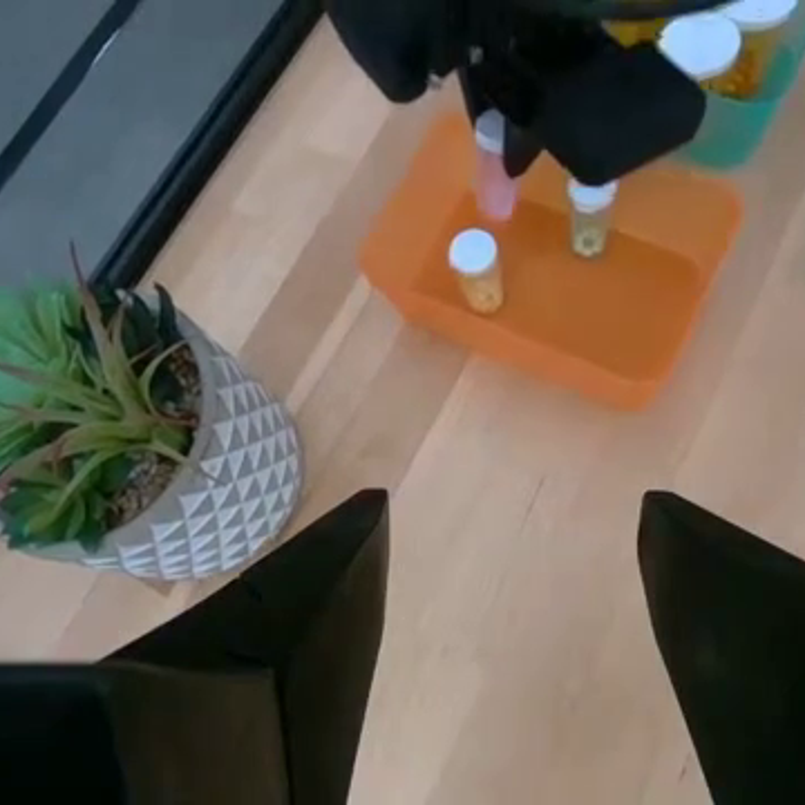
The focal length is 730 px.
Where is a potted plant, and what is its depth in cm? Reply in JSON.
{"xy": [119, 443], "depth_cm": 30.3}
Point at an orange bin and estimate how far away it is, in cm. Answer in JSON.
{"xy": [591, 325], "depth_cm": 44.5}
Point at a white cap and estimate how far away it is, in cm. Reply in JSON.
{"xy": [701, 41], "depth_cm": 42.1}
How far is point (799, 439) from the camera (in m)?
0.40
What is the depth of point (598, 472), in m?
0.41
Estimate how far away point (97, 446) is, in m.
0.30
